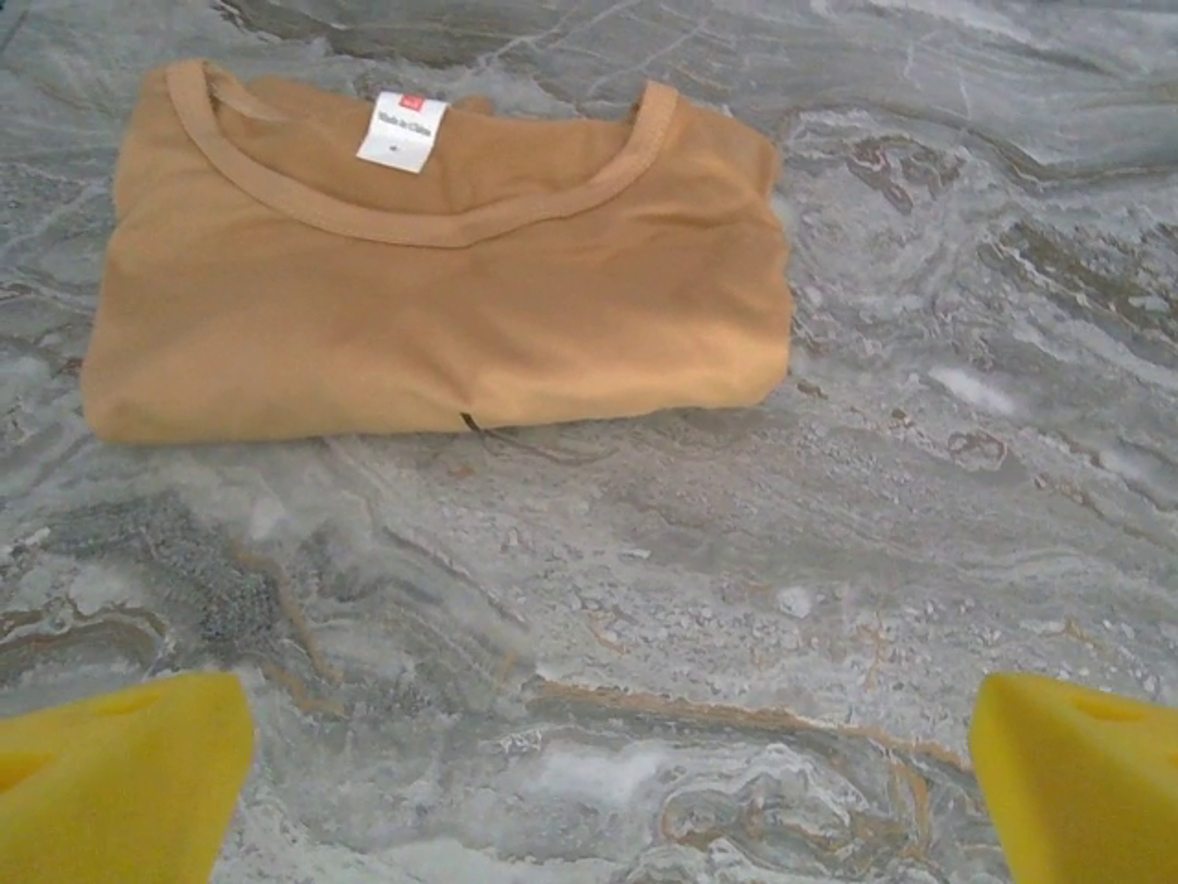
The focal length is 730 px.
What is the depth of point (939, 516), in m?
0.250
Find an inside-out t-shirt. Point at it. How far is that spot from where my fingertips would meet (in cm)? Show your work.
Where the fingertips would meet: at (608, 715), depth ~ 9.3 cm
Inside-out t-shirt: at (442, 279), depth ~ 26.1 cm
Ahead = object depth - fingertip depth = 26.1 - 9.3 = 16.8 cm
Right of the fingertips ~ -5.8 cm
Down from the fingertips ~ -9.4 cm
Total distance = sqrt(ahead**2 + right**2 + down**2) = sqrt(16.8**2 + (-5.8)**2 + (-9.4)**2) = 20.1 cm
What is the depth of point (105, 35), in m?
0.347
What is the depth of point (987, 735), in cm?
9.0
